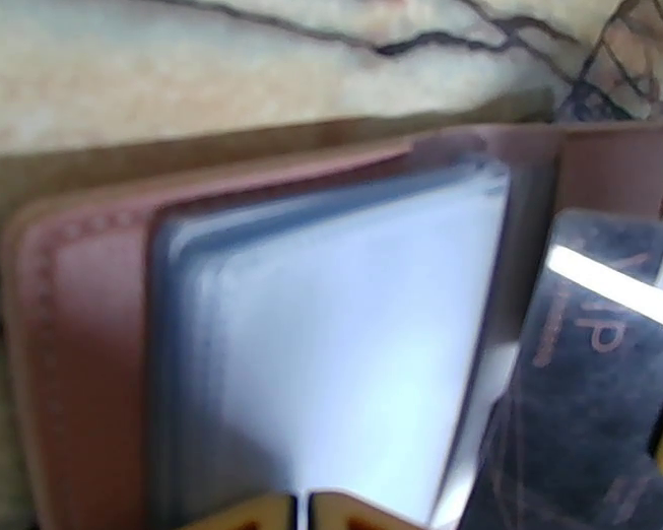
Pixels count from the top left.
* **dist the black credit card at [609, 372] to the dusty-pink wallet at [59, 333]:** 9.6 cm
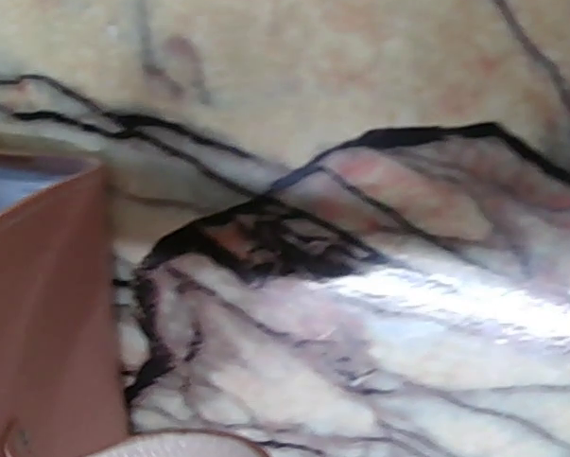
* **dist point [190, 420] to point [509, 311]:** 9.6 cm
